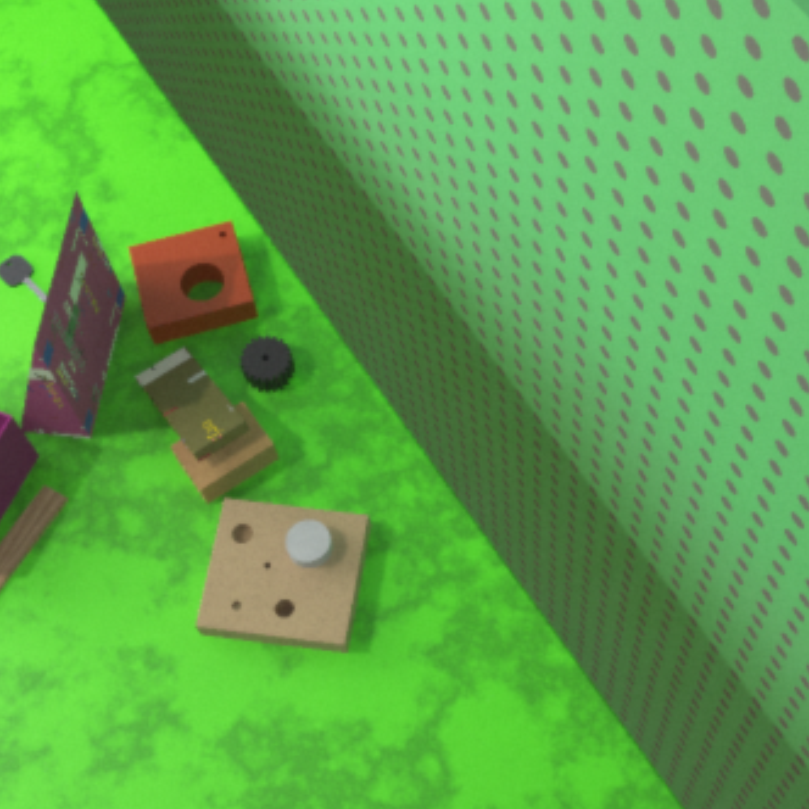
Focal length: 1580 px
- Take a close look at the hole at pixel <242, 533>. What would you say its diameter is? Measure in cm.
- 1.5 centimeters
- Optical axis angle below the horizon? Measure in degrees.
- 64 deg
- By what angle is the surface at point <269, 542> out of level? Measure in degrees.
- 0 deg
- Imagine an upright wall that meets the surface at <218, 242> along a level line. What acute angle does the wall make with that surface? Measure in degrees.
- 89 deg
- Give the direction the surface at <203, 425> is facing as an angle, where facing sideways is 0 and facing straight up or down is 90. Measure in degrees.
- 69 deg
